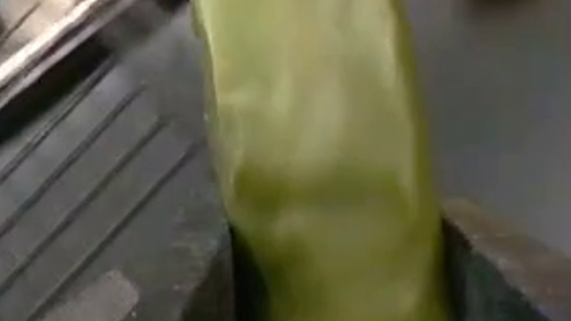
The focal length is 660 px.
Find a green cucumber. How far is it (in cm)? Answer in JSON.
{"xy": [318, 96], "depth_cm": 8.6}
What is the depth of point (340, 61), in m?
0.086
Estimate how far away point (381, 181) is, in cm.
8.4
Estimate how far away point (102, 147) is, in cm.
39.1
